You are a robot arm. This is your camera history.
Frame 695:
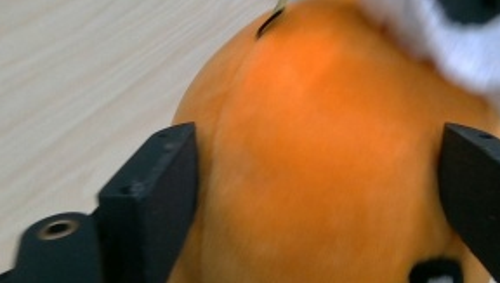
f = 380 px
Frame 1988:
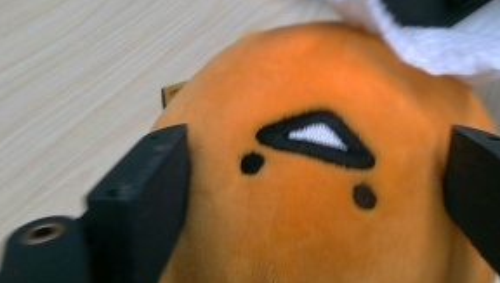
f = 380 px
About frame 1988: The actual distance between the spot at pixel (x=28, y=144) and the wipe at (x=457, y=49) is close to 22.4 cm.
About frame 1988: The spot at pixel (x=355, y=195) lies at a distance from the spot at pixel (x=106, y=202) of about 5.4 cm.
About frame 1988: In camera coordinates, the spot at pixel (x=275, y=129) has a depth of 9.5 cm.
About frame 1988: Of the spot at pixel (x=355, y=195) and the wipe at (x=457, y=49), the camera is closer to the spot at pixel (x=355, y=195).
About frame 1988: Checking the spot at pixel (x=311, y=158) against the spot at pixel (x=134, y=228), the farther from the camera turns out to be the spot at pixel (x=311, y=158).
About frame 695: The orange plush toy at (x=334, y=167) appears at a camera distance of 8.6 cm.
